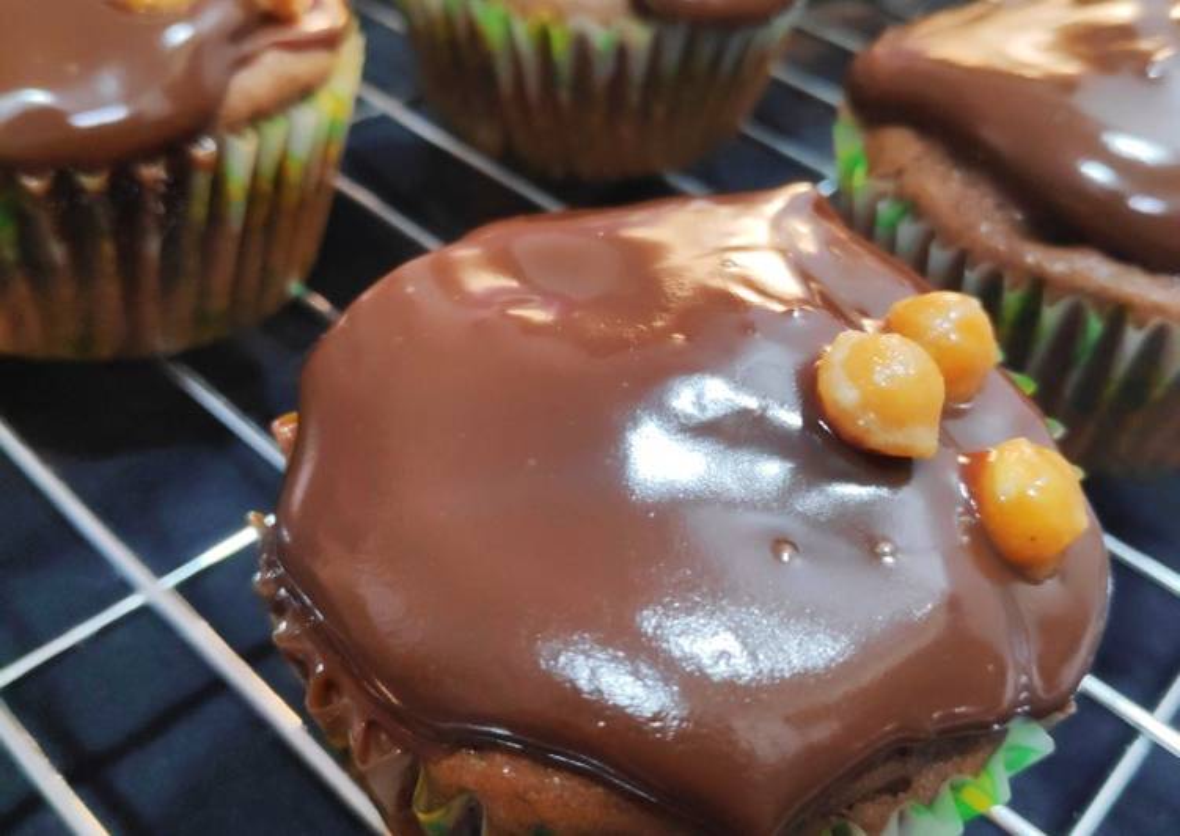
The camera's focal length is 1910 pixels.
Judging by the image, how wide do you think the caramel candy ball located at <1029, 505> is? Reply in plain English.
Looks like 1.1 cm.
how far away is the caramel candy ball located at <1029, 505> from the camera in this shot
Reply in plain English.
I'd say 15.1 cm.
